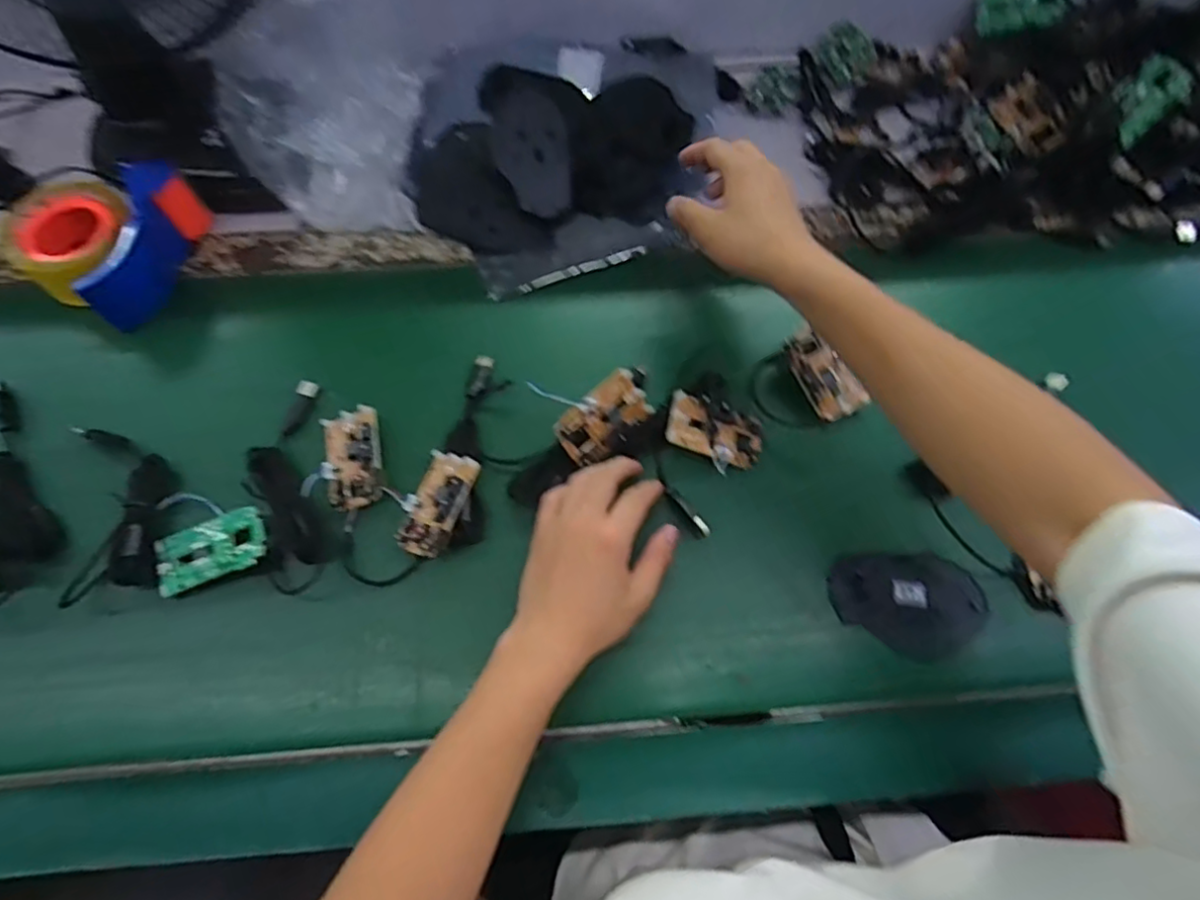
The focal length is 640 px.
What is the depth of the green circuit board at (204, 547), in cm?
47.3
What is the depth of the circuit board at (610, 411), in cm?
51.1
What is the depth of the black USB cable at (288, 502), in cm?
49.1
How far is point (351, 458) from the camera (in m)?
0.493
